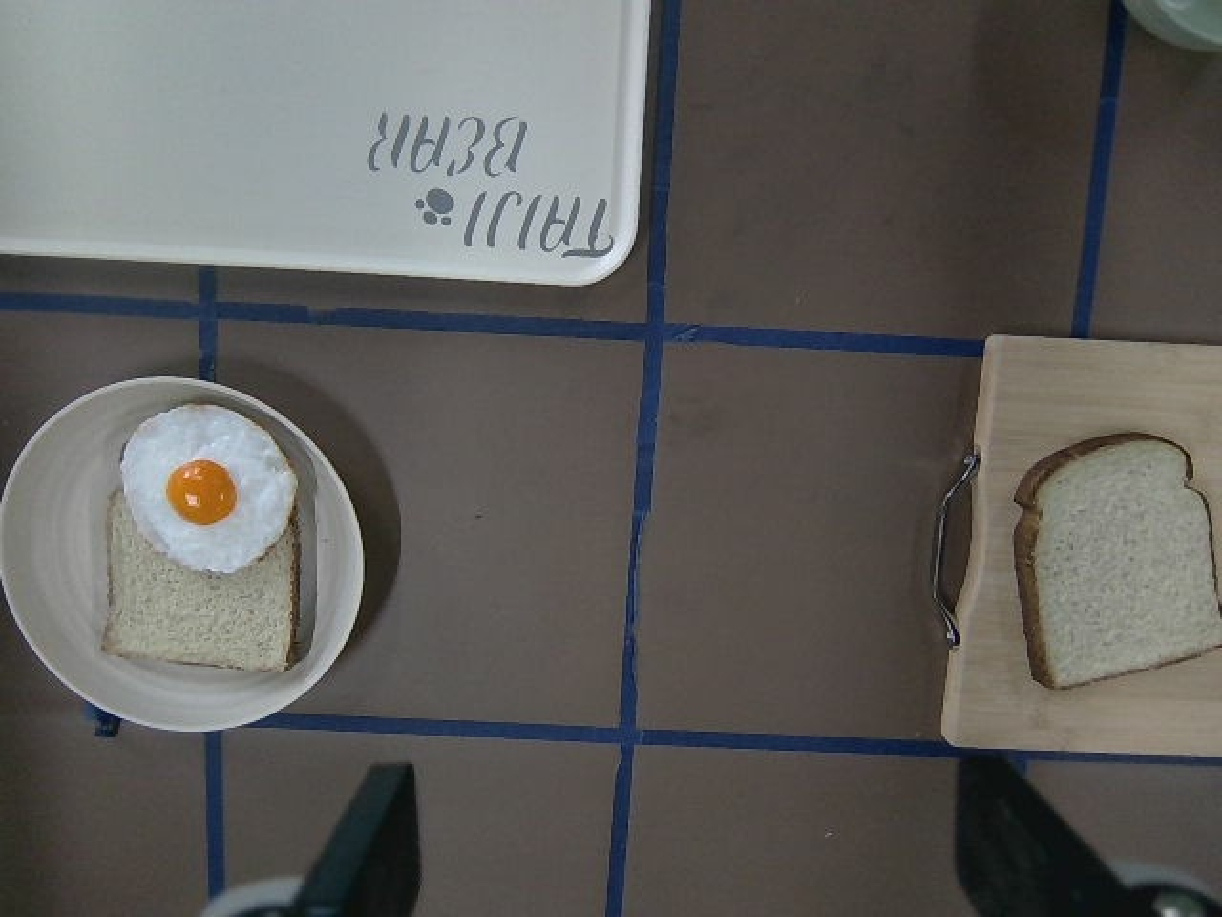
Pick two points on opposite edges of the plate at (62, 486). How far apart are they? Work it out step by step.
True size ≈ 19.8 cm
Edges: (181, 379), (181, 730)
Size in the image = 730 − 379 = 351 px
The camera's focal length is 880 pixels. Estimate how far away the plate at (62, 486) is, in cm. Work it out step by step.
Distance from the camera = focal length × true size ÷ size in the image = 880 × 19.8 ÷ 351 = 49.6 cm
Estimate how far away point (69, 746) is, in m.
0.53
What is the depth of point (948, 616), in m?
0.51
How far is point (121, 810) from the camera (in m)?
0.53
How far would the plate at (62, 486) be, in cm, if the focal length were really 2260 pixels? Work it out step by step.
Distance from the camera = focal length × true size ÷ size in the image = 2260 × 19.8 ÷ 351 = 127.5 cm
